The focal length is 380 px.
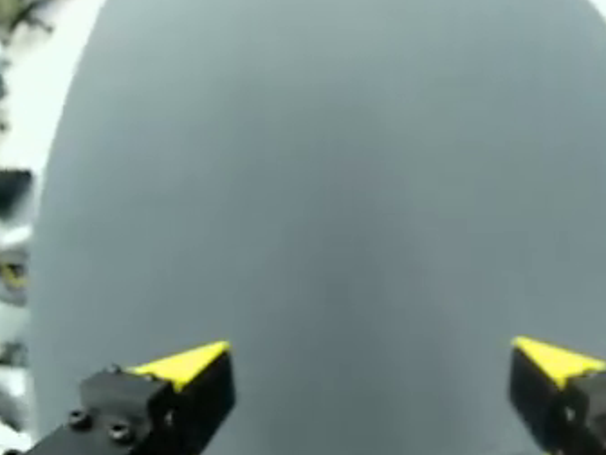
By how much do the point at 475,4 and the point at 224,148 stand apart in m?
0.315

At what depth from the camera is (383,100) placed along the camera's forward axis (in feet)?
1.030

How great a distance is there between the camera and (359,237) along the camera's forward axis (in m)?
0.275

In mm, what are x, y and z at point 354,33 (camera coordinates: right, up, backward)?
(46, 193, -348)

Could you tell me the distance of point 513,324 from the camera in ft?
0.776

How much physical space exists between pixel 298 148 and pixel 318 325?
0.460 feet

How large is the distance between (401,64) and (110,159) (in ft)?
0.951

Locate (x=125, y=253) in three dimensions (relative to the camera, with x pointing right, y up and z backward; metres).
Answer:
(-0.149, -0.023, -0.298)

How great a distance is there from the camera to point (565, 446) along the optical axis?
0.063 meters

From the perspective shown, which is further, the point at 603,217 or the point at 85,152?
the point at 85,152

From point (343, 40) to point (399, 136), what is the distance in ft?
0.410

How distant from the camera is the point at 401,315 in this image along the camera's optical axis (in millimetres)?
252

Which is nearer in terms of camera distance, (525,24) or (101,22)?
(525,24)

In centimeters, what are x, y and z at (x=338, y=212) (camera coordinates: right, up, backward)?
(2.6, 1.1, -28.4)

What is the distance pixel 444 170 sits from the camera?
283mm

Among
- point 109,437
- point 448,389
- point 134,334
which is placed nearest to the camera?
point 109,437

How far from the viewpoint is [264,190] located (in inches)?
11.76

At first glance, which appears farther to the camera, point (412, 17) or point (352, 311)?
point (412, 17)

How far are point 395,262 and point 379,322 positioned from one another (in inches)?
1.73

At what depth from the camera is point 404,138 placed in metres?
0.298

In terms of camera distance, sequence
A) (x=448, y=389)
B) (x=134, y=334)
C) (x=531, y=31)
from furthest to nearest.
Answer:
(x=531, y=31) → (x=134, y=334) → (x=448, y=389)

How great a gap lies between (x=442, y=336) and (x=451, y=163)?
0.135 metres

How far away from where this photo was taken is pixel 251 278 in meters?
0.276
